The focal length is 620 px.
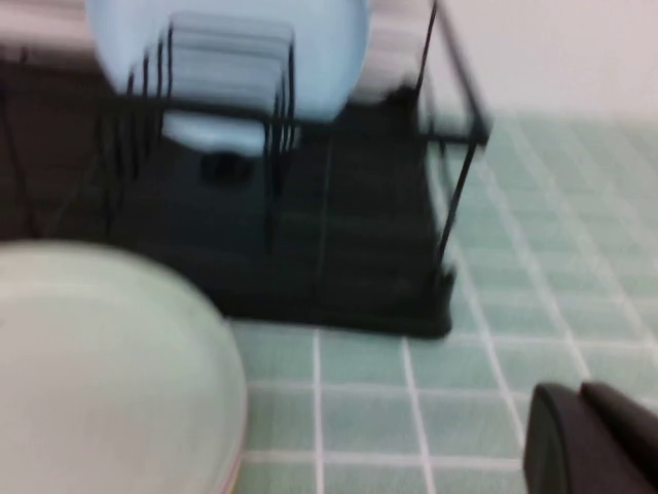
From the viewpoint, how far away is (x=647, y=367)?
0.376 meters

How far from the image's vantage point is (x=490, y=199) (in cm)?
49.5

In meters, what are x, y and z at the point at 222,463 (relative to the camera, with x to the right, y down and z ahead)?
(-0.040, 0.087, 0.258)

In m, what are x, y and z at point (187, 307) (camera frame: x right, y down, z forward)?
(-0.068, 0.027, 0.316)

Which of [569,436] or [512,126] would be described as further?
[512,126]

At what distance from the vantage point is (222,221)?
1.352 feet

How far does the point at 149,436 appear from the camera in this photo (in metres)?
0.284

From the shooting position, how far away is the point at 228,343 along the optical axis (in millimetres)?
301

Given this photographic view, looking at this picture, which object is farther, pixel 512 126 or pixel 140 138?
pixel 512 126

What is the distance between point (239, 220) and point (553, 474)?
335 millimetres

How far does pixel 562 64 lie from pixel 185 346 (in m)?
0.488

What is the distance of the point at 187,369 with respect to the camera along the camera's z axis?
302 millimetres

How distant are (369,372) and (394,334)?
0.110 ft

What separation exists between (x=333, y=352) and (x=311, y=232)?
9.5 centimetres

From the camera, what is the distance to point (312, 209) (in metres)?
0.436

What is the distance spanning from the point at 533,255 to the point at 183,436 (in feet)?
0.923

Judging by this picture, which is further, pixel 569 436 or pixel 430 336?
pixel 430 336

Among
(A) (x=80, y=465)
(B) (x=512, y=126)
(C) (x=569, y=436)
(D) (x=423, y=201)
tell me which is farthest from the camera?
(B) (x=512, y=126)

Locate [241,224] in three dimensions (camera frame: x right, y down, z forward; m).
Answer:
(-0.053, -0.019, 0.412)

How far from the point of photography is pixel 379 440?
314 millimetres

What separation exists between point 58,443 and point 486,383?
0.223m

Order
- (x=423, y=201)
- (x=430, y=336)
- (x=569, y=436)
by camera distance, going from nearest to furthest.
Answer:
(x=569, y=436) → (x=430, y=336) → (x=423, y=201)

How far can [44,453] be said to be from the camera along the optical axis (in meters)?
0.277
